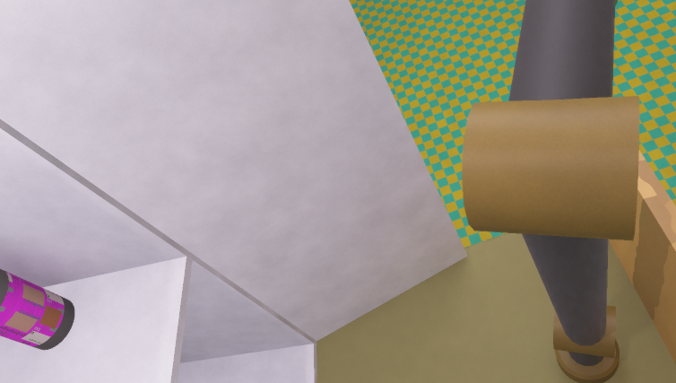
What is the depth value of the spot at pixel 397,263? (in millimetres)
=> Approx. 742 millimetres.
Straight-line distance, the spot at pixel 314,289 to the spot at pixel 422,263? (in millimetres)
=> Approx. 159 millimetres.
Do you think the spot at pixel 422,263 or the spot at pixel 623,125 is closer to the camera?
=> The spot at pixel 623,125.
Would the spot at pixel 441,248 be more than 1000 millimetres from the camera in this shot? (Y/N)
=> N.
